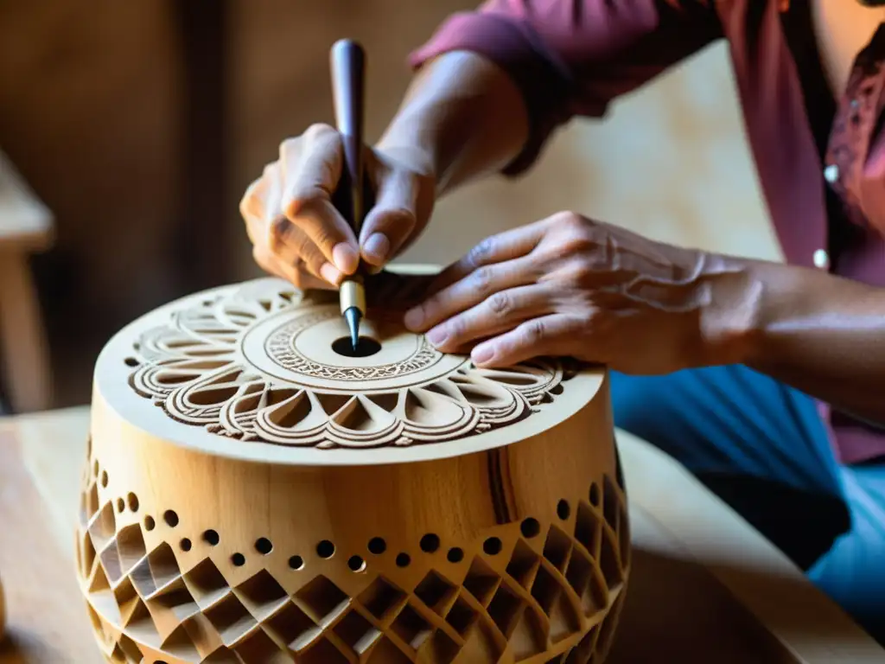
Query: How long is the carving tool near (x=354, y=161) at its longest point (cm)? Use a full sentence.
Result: The overall length of the carving tool near (x=354, y=161) works out to 17.3 centimeters.
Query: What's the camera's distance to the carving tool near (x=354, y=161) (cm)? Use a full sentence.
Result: The distance between the lens and the carving tool near (x=354, y=161) is 73.5 centimeters.
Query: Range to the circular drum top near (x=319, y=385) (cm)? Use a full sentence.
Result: The distance from the camera to the circular drum top near (x=319, y=385) is 63.9 centimeters.
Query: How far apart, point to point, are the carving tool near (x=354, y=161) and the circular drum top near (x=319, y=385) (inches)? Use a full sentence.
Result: distance from the carving tool near (x=354, y=161) to the circular drum top near (x=319, y=385) is roughly 6.0 inches
